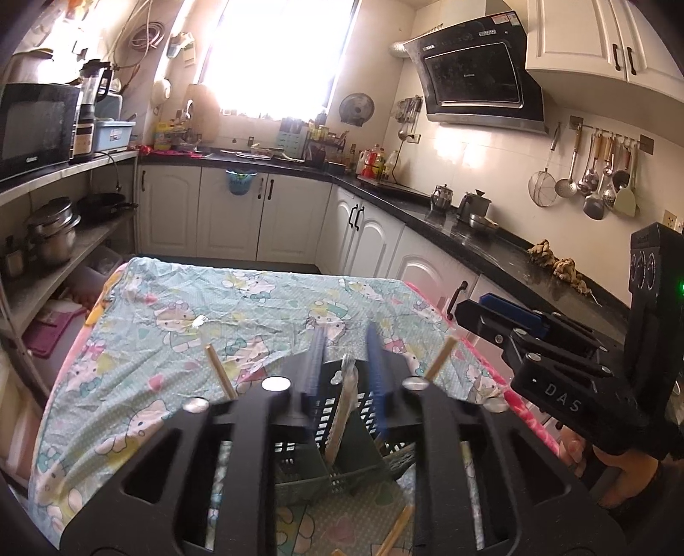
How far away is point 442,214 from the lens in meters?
1.171

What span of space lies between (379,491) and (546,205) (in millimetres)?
1183

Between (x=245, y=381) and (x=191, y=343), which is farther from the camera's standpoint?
(x=191, y=343)

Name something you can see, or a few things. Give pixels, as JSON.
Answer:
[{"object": "wrapped utensil", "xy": [339, 419]}, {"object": "slotted basket", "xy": [342, 448]}]

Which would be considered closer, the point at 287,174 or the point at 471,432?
the point at 471,432

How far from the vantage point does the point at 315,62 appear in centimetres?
169.3

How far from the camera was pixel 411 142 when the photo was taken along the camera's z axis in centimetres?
176.1

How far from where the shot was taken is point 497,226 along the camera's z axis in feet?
3.059

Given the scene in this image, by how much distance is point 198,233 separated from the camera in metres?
1.468

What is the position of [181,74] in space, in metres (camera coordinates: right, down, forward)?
(-1.212, -1.503, 1.289)

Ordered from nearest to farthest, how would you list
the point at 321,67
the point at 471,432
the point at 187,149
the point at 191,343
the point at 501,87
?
the point at 471,432
the point at 191,343
the point at 501,87
the point at 187,149
the point at 321,67

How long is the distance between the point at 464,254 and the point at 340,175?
1357 mm

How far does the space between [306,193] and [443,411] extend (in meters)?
1.637

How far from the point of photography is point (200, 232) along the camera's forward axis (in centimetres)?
146.9

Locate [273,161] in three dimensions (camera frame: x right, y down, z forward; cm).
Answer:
(-45.3, -73.9, 160.4)

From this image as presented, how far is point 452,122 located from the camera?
4.423ft

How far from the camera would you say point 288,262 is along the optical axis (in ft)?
5.891

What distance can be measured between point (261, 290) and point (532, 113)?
1.272m
